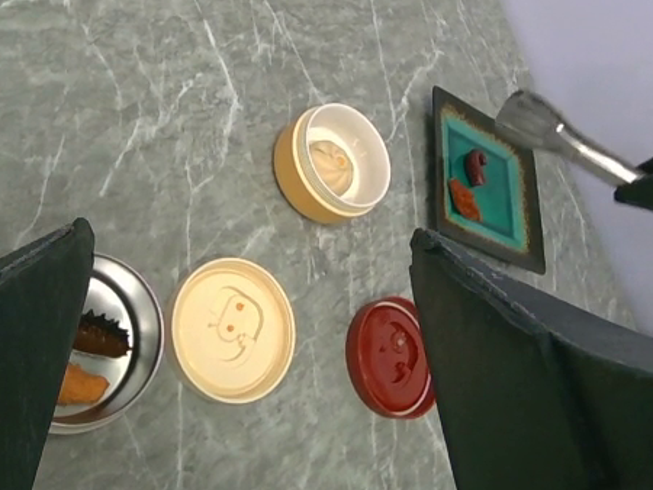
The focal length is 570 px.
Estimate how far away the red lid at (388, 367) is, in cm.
52.7
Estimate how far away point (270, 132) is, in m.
0.585
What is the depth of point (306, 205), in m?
0.547
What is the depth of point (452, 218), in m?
0.682
